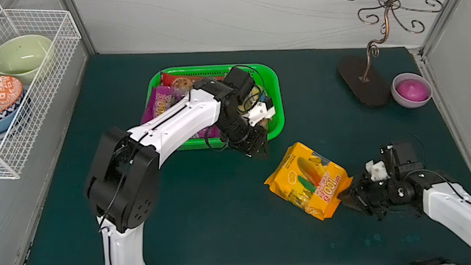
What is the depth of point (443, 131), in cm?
104.2
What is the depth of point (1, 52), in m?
0.718
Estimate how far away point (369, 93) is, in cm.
111.6
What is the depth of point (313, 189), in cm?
85.9
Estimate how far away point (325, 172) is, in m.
0.886
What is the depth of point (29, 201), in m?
0.904
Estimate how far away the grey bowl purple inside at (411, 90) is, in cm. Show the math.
Physical size ≈ 12.4 cm
Endpoints: (390, 90), (432, 90)
Size in pixels = 432 - 390 = 42 px
Focal length ≈ 350 px
Depth = focal length × physical size / size in pixels = 350 × 12.4 / 42 = 103.3 cm
